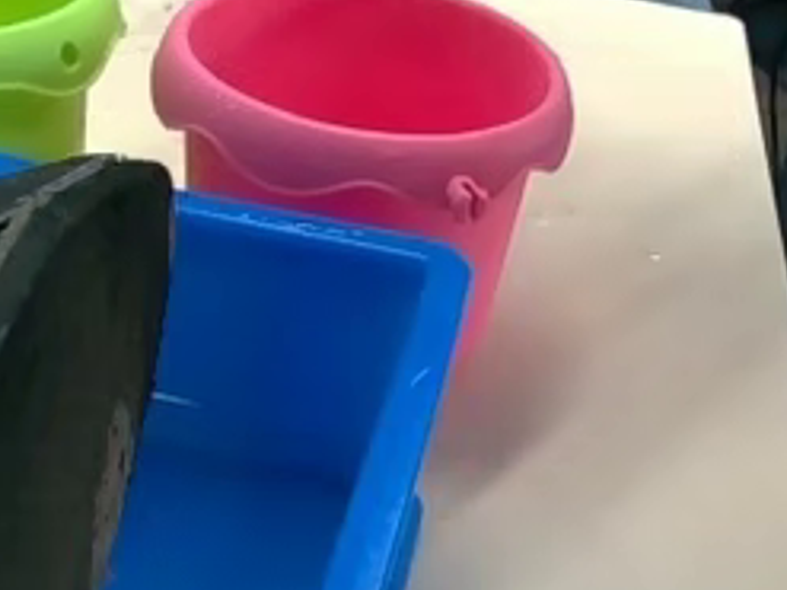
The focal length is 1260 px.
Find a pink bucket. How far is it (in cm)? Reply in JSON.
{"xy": [368, 100], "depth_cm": 38.1}
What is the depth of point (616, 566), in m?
0.32
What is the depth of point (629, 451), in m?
0.36
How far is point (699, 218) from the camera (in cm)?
46.3
